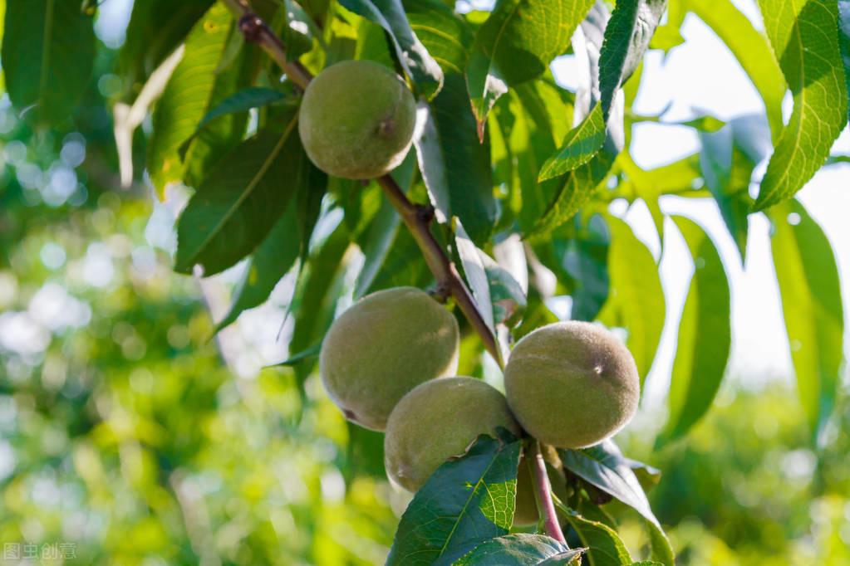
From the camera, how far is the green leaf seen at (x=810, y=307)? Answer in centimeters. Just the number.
59.0

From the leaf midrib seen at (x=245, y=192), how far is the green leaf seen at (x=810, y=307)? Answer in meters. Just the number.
0.254

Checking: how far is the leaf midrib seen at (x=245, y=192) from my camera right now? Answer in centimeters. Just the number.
52.5

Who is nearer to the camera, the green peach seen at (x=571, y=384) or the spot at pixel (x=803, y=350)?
green peach seen at (x=571, y=384)

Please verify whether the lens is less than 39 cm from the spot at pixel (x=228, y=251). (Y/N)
N.

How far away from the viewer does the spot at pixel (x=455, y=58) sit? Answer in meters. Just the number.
0.485

